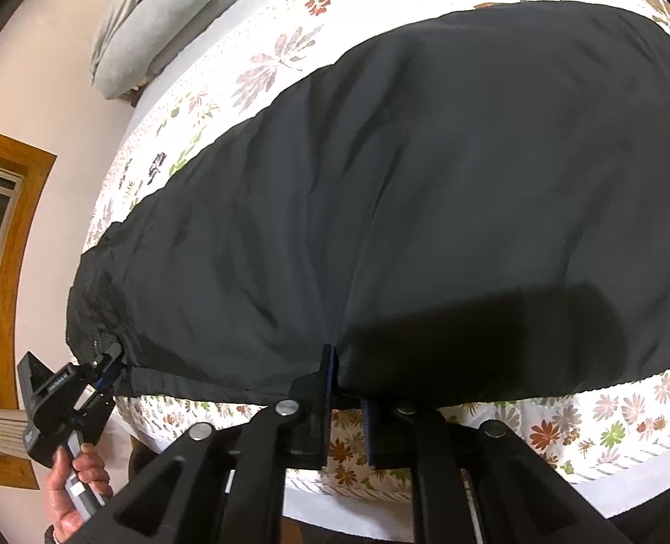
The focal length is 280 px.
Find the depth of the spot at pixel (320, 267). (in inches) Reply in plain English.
From the lens, the spot at pixel (320, 267) is about 5.2 inches away.
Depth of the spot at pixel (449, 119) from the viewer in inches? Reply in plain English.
Relative to the camera, the spot at pixel (449, 119) sits at a depth of 3.7 inches.
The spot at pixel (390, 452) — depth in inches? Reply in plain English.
The distance from the camera to the spot at pixel (390, 452) is 2.6 inches.
